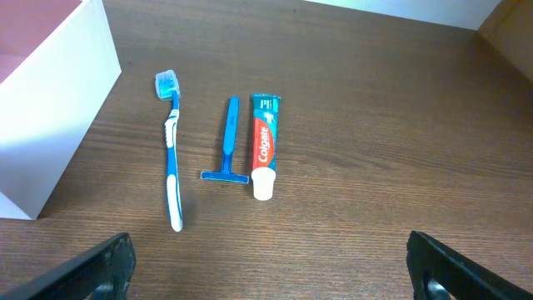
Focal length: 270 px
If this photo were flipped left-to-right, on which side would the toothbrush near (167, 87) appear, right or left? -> Right.
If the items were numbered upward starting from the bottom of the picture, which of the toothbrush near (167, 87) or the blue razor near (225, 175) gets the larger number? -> The toothbrush.
